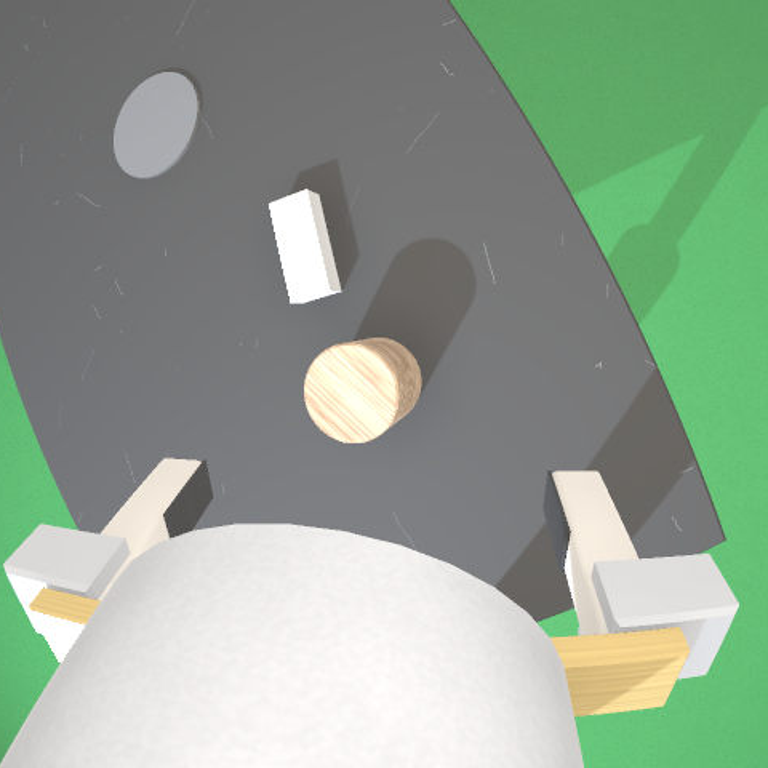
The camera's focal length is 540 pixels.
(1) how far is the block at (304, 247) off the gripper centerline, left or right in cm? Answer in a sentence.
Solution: Laterally, the block at (304, 247) lies away from the gripper tips by 7.3 centimeters left.
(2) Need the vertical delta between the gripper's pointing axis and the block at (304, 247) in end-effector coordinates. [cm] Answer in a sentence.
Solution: Seen from the wrist camera, the block at (304, 247) sits off the gripper axis vertically, at 2.5 centimeters up.
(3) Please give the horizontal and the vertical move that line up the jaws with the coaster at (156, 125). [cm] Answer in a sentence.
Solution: For a straight-on approach to the coaster at (156, 125), shift the end effector 21.8 centimeters left and 12.7 centimeters up.
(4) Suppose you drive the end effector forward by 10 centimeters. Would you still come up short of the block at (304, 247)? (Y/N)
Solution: Y
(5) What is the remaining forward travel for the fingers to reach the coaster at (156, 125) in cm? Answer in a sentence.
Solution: In the pointing direction, the distance still to close between the jaws and the coaster at (156, 125) is 31.1 centimeters.
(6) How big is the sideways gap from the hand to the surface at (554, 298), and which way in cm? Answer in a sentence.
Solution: The side offset from the fingertips to the surface at (554, 298) works out to 8.6 centimeters right.
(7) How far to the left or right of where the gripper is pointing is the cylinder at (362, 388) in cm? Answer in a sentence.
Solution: The lateral offset of the cylinder at (362, 388) from the gripper fingertips is 2.9 centimeters left.
